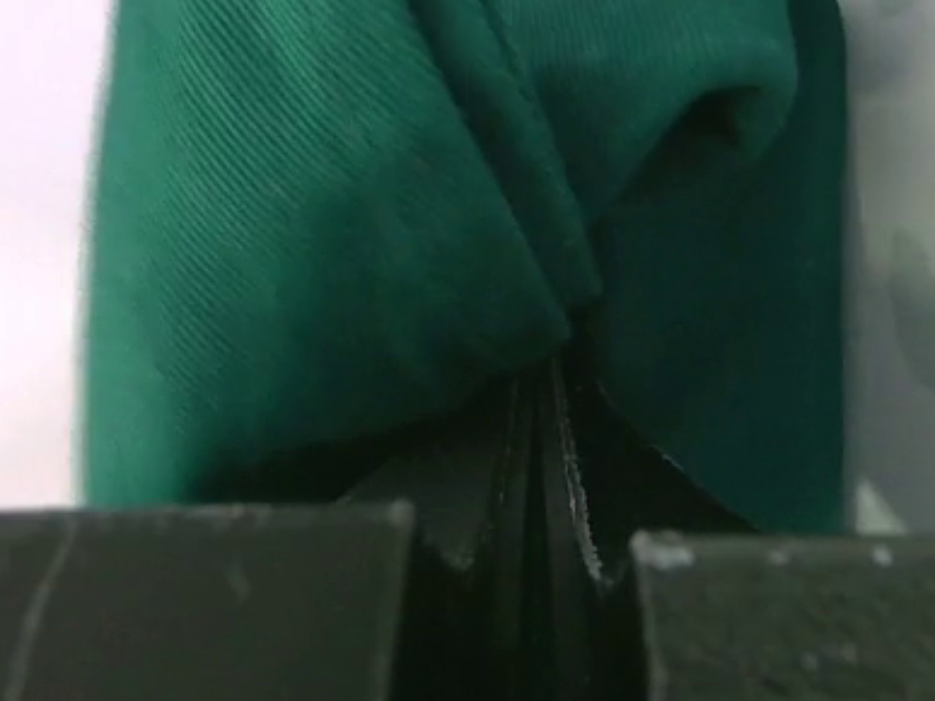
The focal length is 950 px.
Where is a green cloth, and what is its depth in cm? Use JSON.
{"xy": [438, 119], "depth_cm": 8.7}
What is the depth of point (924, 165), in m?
0.106
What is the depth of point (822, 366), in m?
0.129
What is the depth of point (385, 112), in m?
0.086
